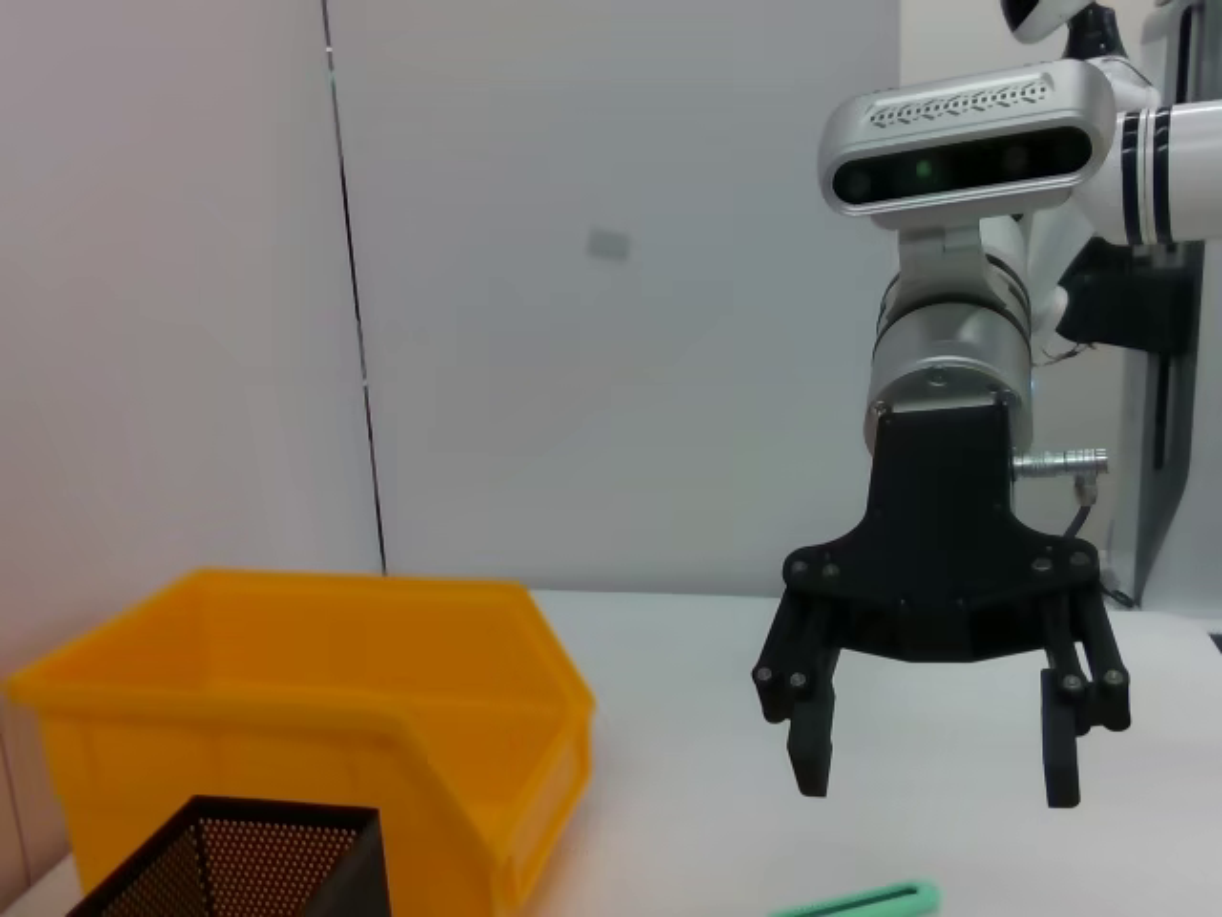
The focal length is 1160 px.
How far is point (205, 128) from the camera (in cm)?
69.8
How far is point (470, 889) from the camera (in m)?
0.47
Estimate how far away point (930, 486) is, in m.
0.37
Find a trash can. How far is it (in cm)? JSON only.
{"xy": [289, 717], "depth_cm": 46.0}
